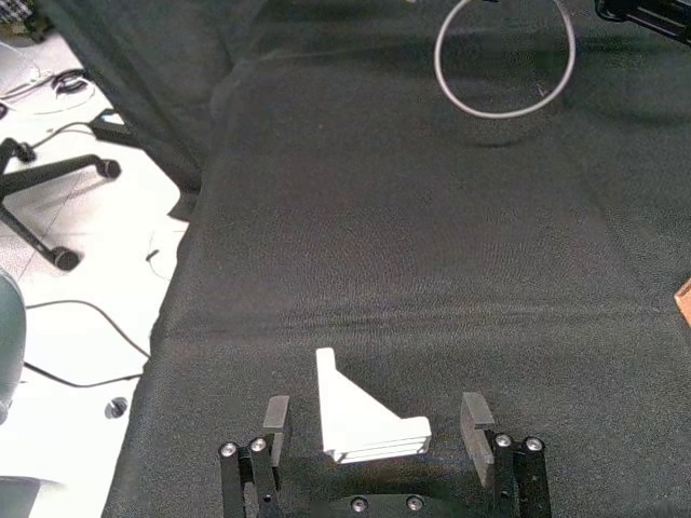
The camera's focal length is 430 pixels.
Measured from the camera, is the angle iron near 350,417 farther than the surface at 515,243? No
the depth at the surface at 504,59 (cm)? 34 cm
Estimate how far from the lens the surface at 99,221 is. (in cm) 131 cm
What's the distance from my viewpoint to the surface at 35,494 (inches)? 18 in
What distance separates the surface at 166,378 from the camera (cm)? 21 cm
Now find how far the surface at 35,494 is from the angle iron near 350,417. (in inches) 19 in
